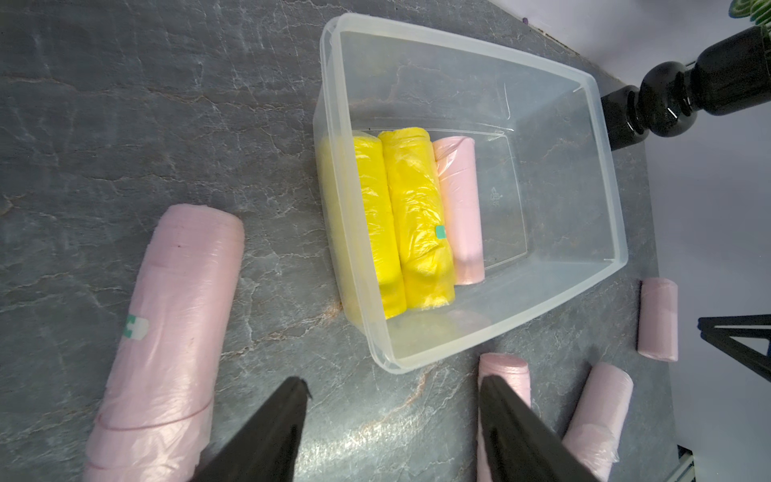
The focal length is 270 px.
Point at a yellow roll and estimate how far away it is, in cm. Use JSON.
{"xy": [408, 149], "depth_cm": 21.6}
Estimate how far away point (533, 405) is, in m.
0.336
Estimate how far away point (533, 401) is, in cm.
33.6
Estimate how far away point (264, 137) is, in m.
0.213
